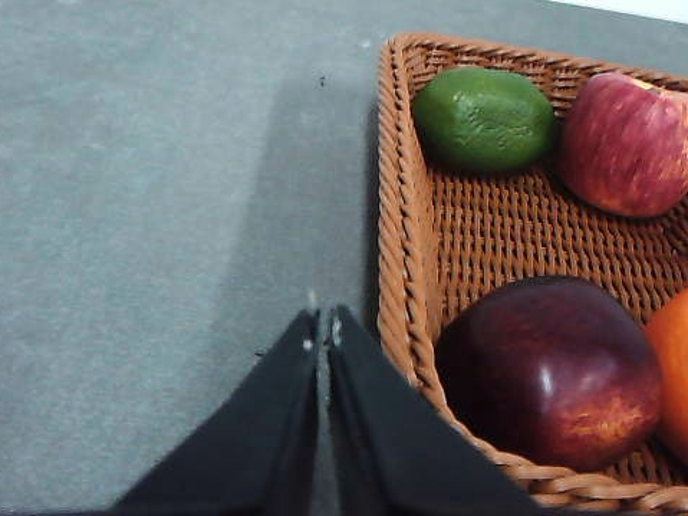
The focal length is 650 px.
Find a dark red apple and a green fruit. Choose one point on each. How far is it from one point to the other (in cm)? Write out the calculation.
Dark red apple: at (549, 371), depth ≈ 19.1 cm
Green fruit: at (481, 120), depth ≈ 34.0 cm
Offset in the image plane ≈ 8.6 cm
Depth offset = 34.0 − 19.1 = 14.9 cm
Total distance = √(offset in the image plane² + depth offset²) = √(8.6² + 14.9²) = 17.2 cm
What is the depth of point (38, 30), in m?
0.47
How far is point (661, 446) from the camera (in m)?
0.23
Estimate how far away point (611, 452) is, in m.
0.19
